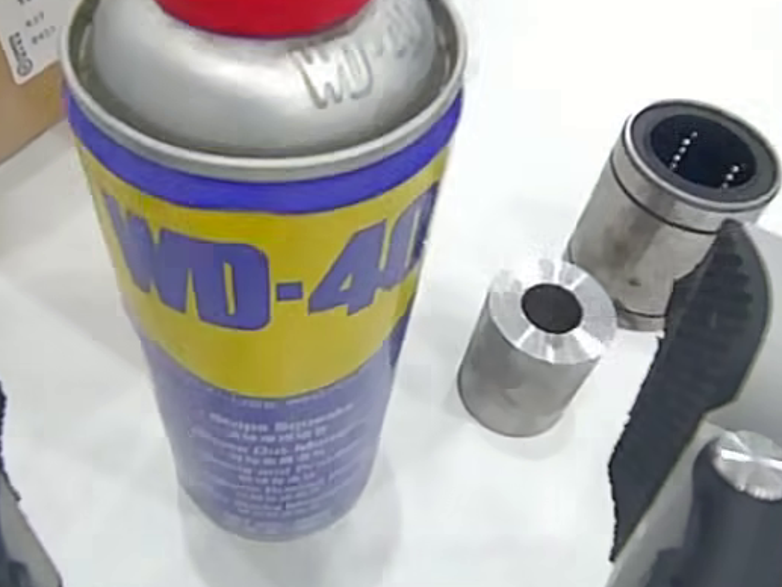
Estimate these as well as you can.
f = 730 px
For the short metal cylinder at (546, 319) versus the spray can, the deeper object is the short metal cylinder.
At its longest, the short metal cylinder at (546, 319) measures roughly 0.059 metres.
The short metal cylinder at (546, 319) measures 0.036 metres across.
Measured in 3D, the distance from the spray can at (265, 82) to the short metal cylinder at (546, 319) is 0.150 metres.
